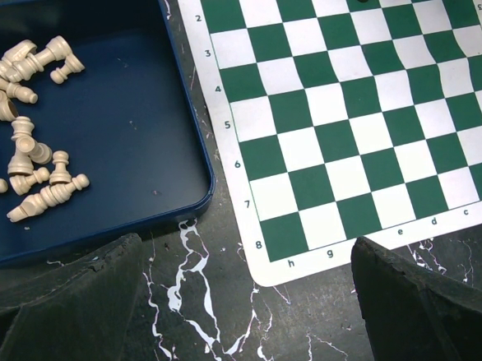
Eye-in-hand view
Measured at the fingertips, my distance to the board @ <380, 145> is 9.6 inches.
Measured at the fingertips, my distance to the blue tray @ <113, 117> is 8.6 inches.
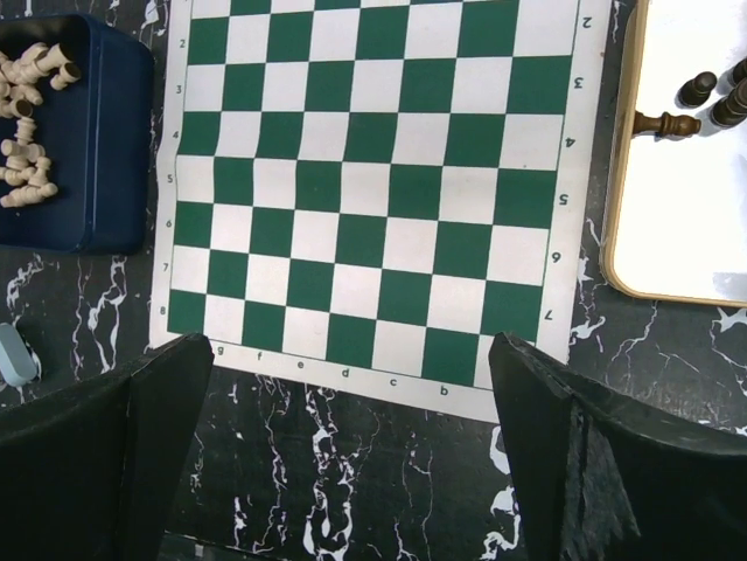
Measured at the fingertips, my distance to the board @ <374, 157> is 9.4 inches.
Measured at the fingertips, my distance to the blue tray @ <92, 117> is 13.2 inches.
